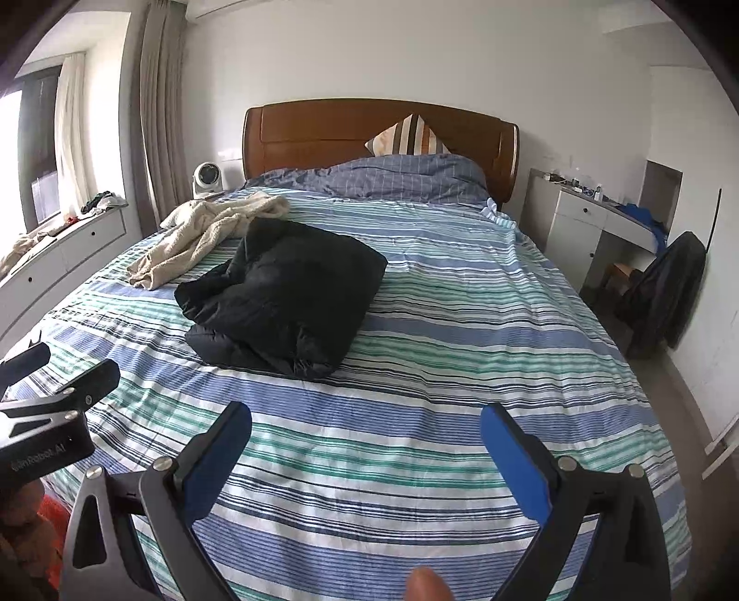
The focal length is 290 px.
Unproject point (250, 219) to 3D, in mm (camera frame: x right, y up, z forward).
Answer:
(-385, 329, 844)

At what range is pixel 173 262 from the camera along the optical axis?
572 millimetres

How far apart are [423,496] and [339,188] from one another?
4.633 ft

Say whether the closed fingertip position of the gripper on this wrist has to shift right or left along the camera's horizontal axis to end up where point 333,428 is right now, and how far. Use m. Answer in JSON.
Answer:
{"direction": "left", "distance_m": 0.041}

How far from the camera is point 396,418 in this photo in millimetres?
347

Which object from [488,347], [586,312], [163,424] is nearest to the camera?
[163,424]

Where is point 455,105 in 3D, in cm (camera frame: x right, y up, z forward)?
(55.9, 131.9, 131.9)

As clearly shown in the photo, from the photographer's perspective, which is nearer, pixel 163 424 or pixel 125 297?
pixel 163 424

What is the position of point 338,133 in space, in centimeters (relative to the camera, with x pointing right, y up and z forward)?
(-16.1, 111.2, 143.2)

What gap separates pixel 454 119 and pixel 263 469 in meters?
1.83

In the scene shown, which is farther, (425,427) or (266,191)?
(266,191)

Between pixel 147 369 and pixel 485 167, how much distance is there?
1839 millimetres

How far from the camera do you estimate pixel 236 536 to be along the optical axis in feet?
0.65

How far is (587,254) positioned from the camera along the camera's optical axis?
1.33 m

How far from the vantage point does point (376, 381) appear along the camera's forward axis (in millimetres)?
396

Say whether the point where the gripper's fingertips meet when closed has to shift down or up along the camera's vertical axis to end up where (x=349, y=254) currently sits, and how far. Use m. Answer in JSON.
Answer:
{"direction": "up", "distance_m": 0.161}

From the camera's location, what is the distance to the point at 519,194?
1604mm

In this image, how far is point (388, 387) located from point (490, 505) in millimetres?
213

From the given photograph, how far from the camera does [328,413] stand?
0.34 metres

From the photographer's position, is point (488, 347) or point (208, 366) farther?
point (488, 347)

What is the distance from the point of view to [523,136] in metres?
1.35

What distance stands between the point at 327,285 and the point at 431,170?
1.18 metres

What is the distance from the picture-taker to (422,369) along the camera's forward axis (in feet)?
1.38

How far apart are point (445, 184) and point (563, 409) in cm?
123.8

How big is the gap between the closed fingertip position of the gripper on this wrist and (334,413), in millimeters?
237

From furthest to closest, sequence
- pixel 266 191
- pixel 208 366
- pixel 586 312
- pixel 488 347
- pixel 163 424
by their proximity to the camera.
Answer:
1. pixel 266 191
2. pixel 586 312
3. pixel 488 347
4. pixel 208 366
5. pixel 163 424

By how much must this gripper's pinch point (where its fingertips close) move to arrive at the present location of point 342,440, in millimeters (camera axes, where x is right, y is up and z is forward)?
(-29, -109, 186)
